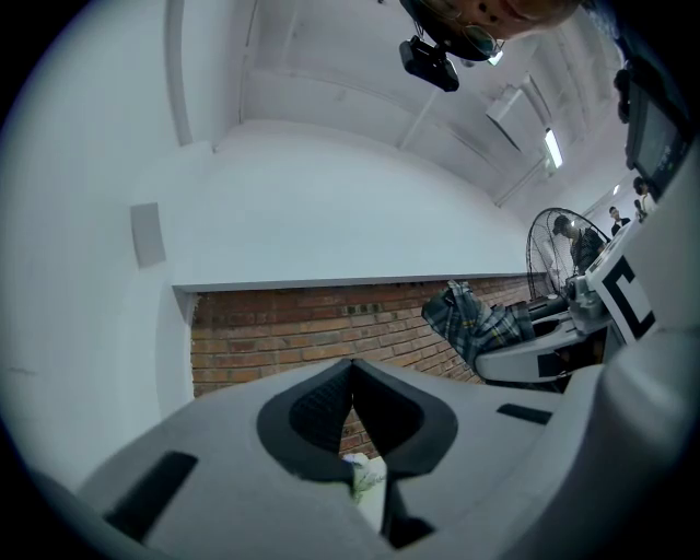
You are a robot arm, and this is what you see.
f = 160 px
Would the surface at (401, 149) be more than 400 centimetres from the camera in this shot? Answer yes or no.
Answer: No.
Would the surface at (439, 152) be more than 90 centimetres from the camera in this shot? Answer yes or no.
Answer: Yes.
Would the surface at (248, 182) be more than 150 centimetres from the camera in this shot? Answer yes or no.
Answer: No.
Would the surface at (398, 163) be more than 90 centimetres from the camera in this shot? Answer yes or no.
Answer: Yes.
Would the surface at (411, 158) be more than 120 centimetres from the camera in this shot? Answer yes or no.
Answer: Yes.
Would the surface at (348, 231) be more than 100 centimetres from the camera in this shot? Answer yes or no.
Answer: No.
